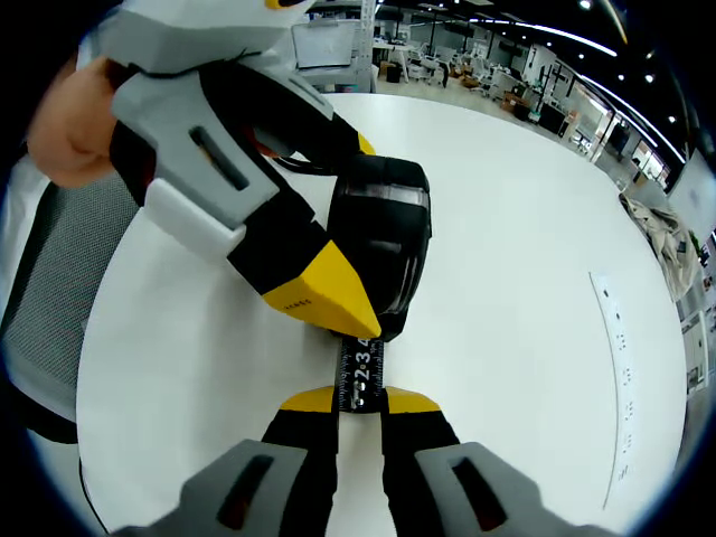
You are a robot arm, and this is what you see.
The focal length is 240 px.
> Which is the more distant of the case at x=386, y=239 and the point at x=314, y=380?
point at x=314, y=380
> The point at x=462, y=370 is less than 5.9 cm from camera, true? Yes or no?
no
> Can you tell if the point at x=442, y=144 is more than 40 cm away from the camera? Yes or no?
no
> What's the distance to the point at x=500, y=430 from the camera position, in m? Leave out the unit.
0.111
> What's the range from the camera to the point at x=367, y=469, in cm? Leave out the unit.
10.1
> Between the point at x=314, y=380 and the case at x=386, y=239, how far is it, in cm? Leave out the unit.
9.3
